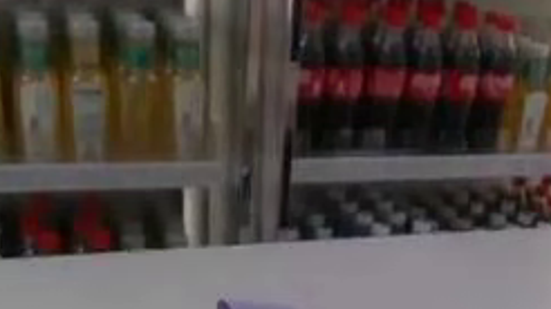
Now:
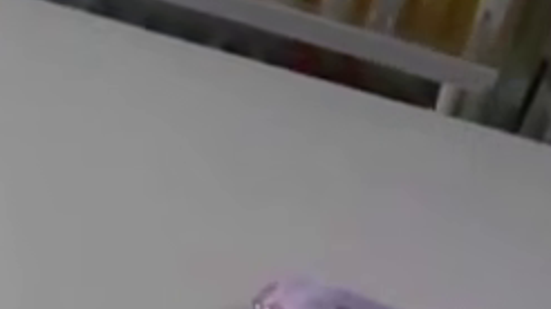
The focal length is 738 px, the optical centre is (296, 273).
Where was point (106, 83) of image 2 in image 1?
out of view
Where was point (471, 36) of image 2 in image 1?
[179, 140]
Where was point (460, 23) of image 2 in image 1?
[164, 131]
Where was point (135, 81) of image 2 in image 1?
out of view
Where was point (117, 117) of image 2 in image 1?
out of view
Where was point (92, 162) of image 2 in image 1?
out of view
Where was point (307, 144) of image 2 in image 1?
out of view
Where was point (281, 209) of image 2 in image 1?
out of view
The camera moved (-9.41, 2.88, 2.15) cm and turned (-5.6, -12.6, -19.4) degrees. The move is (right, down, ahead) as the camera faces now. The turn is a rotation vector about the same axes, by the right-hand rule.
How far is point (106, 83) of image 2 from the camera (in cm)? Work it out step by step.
Match in image 1: out of view, so can't triangulate
Depth by eye: about 44.0 cm
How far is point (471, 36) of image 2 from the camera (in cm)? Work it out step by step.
Match in image 1: (179, 140)
Lens distortion: small
Without the rotation = (179, 140) rotated by (5.6, 12.6, 19.4) degrees = (403, 61)
Disparity in x = 403 - 471 = -68 px
Pixels from centre = 403 - 296 = 107 px
Depth = (focal length * move right - pixels from centre * move ahead) / disparity = (738 * (-9.41) - 107 * 2.15) / (-68) = (-6944.58 - 230.05) / (-68) = -7174.63 / (-68) = 105.5 cm
